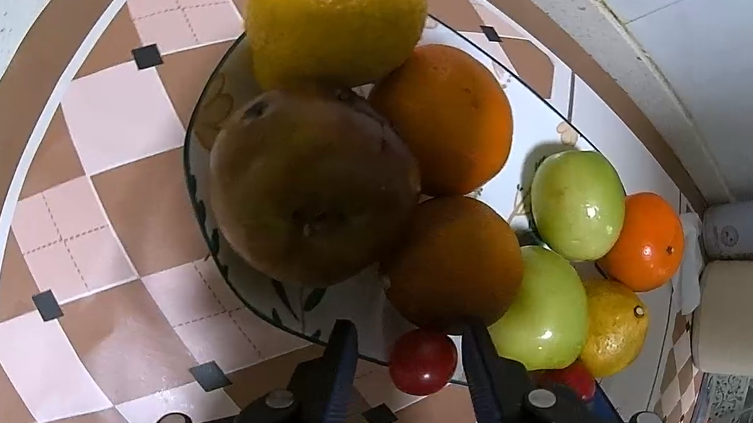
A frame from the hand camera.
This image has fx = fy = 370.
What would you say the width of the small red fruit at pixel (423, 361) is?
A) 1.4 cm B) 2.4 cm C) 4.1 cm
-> B) 2.4 cm
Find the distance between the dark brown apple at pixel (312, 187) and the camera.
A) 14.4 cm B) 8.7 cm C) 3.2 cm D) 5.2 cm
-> B) 8.7 cm
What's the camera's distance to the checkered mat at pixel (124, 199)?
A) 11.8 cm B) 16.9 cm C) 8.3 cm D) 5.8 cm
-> A) 11.8 cm
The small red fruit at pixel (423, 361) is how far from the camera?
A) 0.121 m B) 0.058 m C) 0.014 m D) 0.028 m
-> A) 0.121 m
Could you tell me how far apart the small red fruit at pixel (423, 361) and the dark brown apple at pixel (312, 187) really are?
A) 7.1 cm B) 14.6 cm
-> A) 7.1 cm
